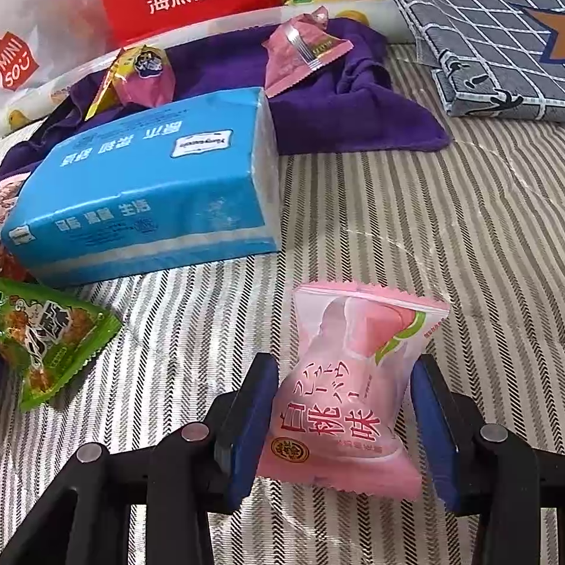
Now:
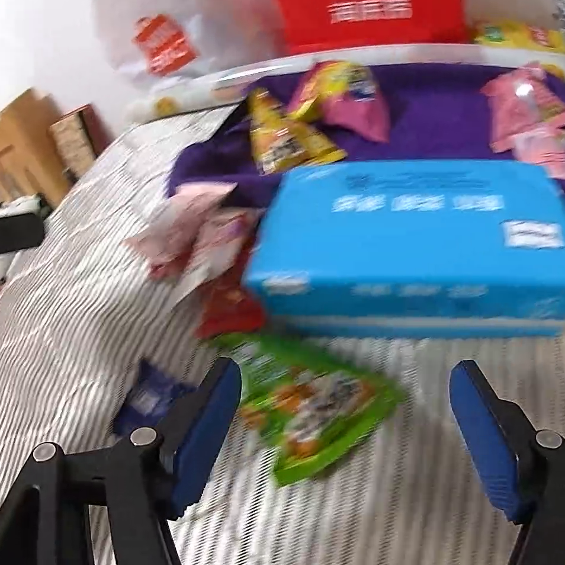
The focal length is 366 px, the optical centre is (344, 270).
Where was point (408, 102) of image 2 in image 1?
[204, 73]
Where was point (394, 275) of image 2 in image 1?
[78, 206]
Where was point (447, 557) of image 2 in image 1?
hidden
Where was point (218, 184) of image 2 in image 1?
[25, 173]
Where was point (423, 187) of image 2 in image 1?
[131, 129]
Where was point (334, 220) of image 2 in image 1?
[61, 174]
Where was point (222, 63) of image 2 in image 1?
[60, 69]
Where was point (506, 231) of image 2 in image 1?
[177, 146]
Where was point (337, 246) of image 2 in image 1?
[52, 194]
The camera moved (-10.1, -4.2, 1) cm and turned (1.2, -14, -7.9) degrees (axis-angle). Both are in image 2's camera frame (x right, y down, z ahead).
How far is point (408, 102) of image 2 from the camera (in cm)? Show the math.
Same point in image 1: (204, 73)
Lens distortion: too large to triangulate
Depth ≈ 34.5 cm
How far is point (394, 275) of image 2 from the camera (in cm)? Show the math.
Same point in image 1: (78, 206)
Lens distortion: too large to triangulate
Depth ≈ 14.9 cm
